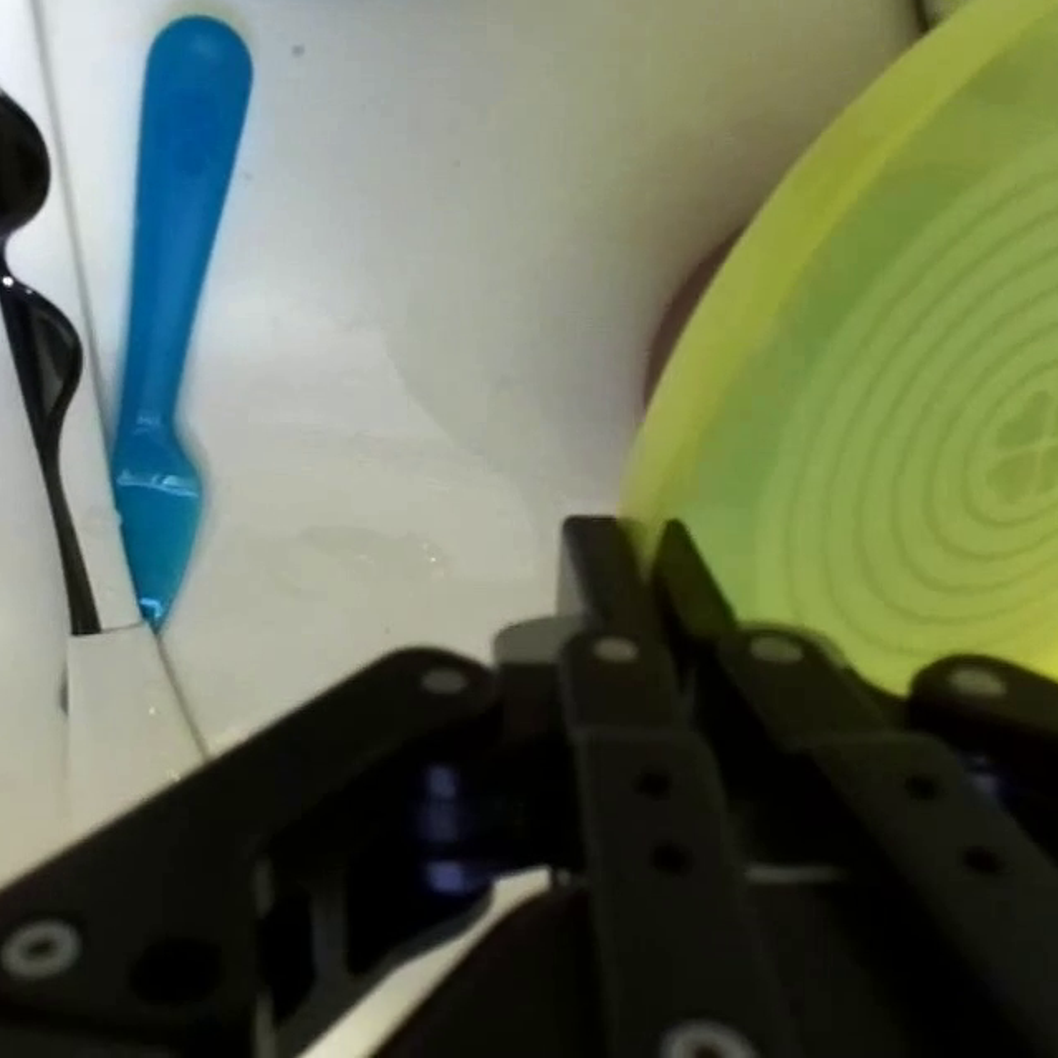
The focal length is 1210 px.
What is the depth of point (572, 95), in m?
0.275
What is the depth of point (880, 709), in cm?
11.9
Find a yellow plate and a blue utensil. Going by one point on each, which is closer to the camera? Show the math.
Yellow plate: pixel (1038, 439), depth ≈ 20.1 cm
Blue utensil: pixel (201, 70), depth ≈ 25.8 cm
Depths: 20.1 < 25.8
Closer: yellow plate
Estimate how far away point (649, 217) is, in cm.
28.7
